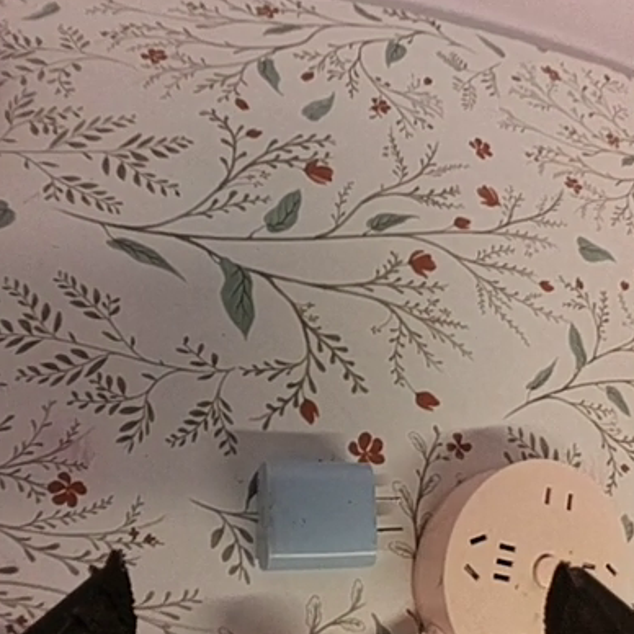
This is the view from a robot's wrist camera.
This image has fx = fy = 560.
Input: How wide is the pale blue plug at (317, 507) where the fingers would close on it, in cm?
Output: 4 cm.
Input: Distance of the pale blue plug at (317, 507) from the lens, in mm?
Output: 198 mm.
